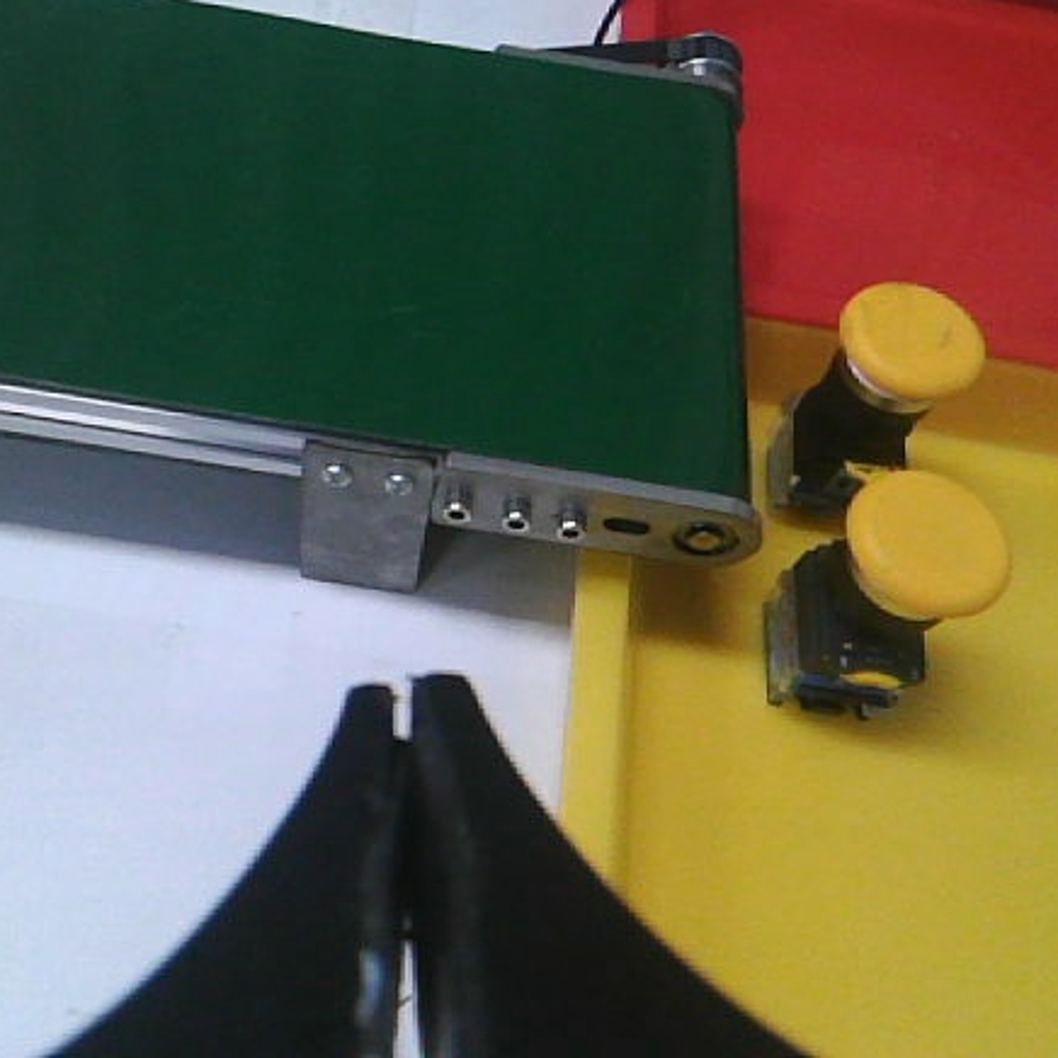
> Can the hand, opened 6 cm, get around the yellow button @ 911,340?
Yes
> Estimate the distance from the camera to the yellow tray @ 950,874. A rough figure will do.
31 cm
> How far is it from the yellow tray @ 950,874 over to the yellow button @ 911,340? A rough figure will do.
14 cm
